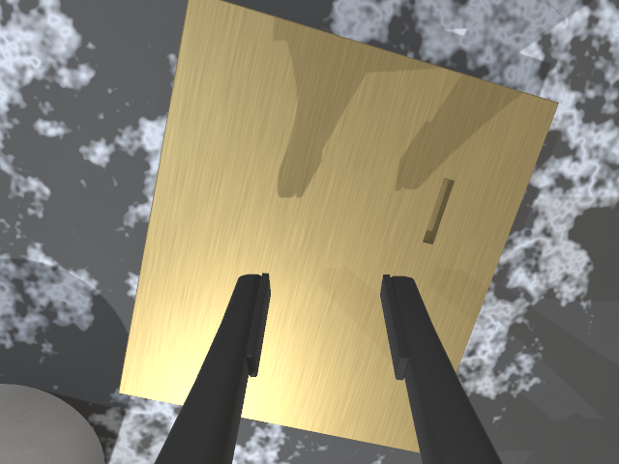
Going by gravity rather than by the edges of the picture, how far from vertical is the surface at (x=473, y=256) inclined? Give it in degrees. 90
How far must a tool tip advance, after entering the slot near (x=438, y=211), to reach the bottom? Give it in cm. 0.4
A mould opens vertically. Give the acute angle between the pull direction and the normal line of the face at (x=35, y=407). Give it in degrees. 86
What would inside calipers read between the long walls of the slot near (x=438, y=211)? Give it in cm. 0.4
